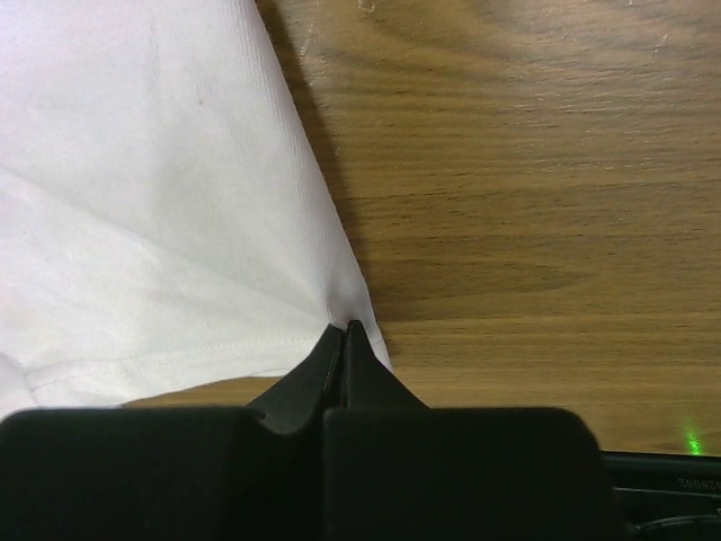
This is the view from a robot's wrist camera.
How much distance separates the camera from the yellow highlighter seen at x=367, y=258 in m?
not in the image

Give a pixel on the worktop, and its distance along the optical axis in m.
x=541, y=169, 0.105 m

